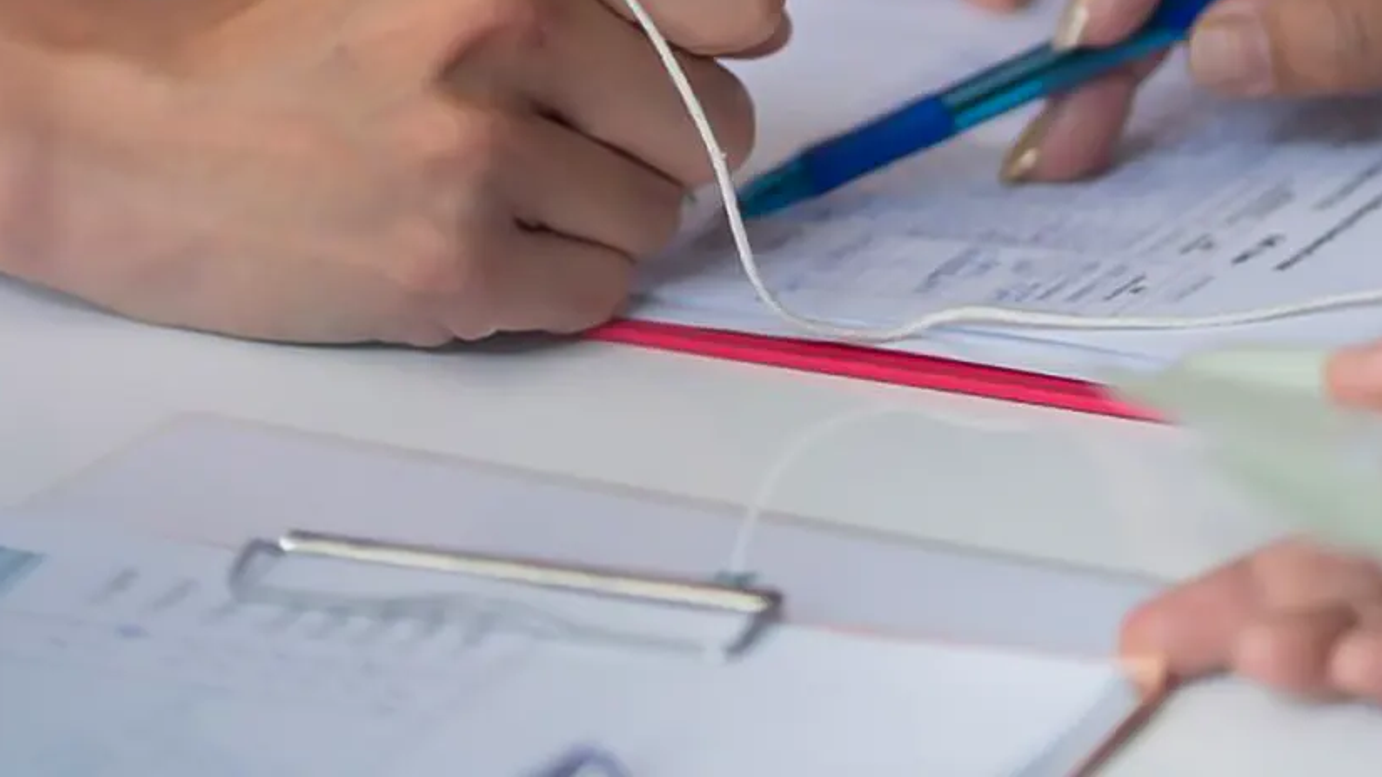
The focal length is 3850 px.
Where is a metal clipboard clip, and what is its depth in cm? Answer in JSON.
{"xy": [500, 595], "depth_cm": 52.2}
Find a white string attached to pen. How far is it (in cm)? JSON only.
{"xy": [945, 312], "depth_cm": 58.8}
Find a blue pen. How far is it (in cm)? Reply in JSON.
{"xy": [1079, 67], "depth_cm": 65.5}
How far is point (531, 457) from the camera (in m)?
0.560
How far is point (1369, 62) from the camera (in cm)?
65.5
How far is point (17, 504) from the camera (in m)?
0.550
